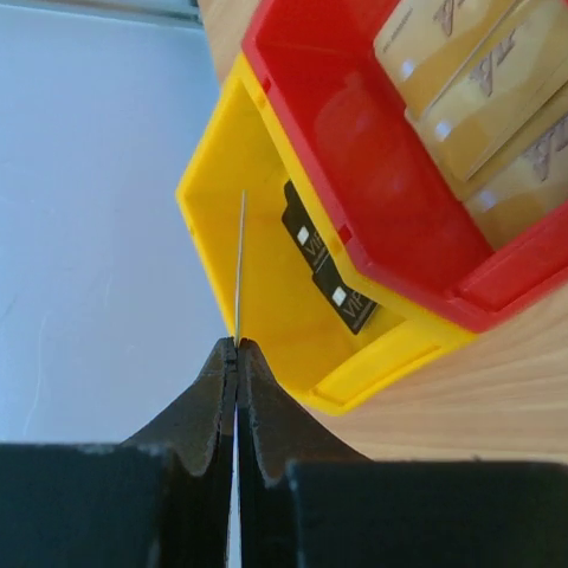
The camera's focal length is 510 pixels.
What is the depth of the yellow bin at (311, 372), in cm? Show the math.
True size ≈ 17.8 cm
Edges: (197, 147), (391, 381)
Apparent size = √((391 − 197)² + (381 − 147)²) = 304 px
Distance from the camera = focal length × true size / apparent size = 510 × 17.8 / 304 = 29.9 cm
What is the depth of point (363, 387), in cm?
28.4
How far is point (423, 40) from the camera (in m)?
0.253
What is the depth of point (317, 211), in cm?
23.3
